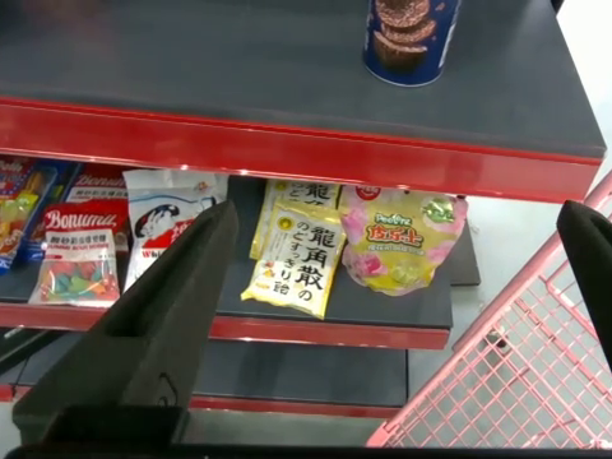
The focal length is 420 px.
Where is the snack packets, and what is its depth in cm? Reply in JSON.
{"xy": [297, 249], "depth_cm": 67.7}
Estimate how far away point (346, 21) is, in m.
0.36
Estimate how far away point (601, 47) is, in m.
2.16
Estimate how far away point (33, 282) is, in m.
0.63
